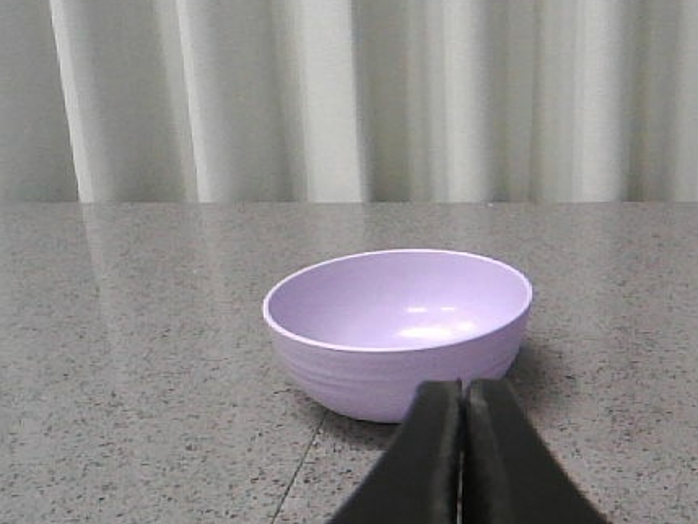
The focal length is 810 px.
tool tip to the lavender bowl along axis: 30 cm
